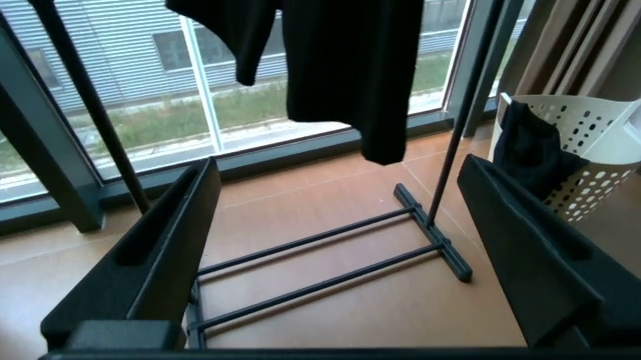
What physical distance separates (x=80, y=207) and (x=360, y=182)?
41.20 inches

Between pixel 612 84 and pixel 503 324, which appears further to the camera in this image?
pixel 612 84

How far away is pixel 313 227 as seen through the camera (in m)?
1.196

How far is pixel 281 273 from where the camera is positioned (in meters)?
1.057

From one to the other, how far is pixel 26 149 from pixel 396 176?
1.292 m

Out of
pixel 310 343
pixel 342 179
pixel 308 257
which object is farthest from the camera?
pixel 342 179

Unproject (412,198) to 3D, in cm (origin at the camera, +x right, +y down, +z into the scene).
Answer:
(36.5, 6.7, 126.9)

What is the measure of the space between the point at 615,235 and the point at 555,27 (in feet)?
2.755

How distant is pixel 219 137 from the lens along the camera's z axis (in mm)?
1331

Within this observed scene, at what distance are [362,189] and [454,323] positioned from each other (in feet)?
1.926

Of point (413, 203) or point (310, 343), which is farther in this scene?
point (413, 203)

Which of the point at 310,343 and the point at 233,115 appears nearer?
the point at 310,343

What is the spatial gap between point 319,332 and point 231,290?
0.300 m

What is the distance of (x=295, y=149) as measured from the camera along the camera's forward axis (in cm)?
141.5

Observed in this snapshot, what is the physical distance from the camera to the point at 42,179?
1.069 meters

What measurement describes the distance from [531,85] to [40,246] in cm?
212.6

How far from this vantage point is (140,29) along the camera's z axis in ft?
3.331

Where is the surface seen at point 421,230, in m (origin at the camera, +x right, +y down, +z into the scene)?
(0.375, 0.179, 1.190)

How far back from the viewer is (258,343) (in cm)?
90.1

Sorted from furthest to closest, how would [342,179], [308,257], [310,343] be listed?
1. [342,179]
2. [308,257]
3. [310,343]

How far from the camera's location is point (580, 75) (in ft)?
4.493

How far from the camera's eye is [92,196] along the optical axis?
122.0 cm

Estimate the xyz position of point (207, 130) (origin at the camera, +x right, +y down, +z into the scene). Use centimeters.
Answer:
(-43.4, -20.1, 129.3)
